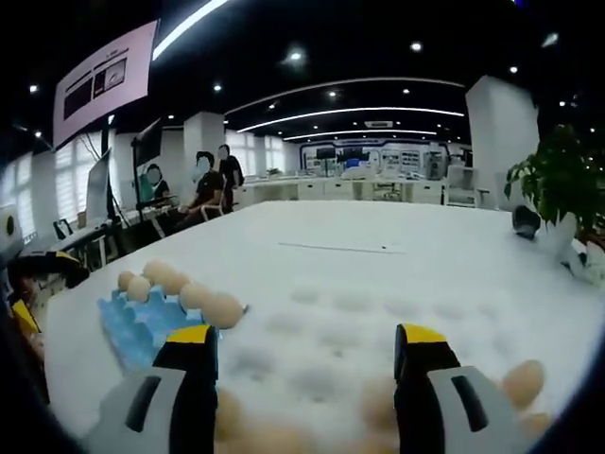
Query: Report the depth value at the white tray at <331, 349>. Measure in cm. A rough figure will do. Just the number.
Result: 15
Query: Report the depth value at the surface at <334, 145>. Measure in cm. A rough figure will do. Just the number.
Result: 542
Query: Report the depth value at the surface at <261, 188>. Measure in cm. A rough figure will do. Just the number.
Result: 327
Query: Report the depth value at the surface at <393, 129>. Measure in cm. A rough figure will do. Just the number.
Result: 487
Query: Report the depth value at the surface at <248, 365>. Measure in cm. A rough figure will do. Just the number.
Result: 13
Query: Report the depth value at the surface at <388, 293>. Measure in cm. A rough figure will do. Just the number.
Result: 24
